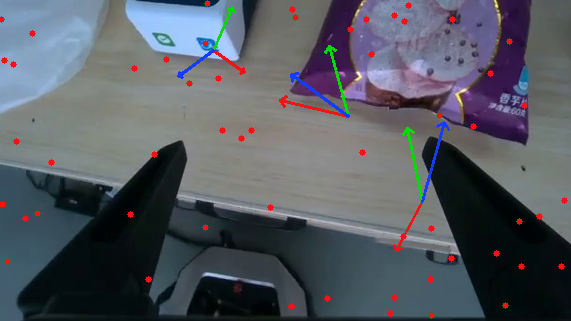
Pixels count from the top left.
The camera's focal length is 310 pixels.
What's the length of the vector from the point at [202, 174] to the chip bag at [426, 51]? approx. 203 mm
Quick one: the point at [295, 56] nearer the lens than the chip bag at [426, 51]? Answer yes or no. no
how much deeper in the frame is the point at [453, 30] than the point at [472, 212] approx. 123 mm
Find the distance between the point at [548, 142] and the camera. approx. 241 mm
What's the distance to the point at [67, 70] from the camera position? approx. 309 mm
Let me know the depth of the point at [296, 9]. approx. 290 mm
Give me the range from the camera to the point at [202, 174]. approx. 267 mm
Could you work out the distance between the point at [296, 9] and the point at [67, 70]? approx. 240 mm
